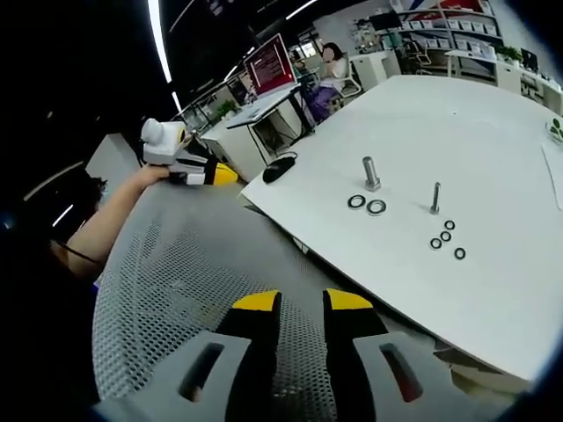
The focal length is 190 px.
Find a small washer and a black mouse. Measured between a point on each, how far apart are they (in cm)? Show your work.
Small washer: at (354, 198), depth ≈ 35.1 cm
Black mouse: at (280, 166), depth ≈ 53.7 cm
Offset in the image plane ≈ 19.1 cm
Depth offset = 53.7 - 35.1 = 18.6 cm
Total distance = sqrt(offset in the image plane^2 + depth offset^2) = sqrt(19.1^2 + 18.6^2) = 26.7 cm
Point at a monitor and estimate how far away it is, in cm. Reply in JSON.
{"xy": [268, 65], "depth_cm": 63.8}
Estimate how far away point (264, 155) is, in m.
2.429
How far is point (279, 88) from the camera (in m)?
0.688
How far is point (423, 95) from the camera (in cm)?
51.0
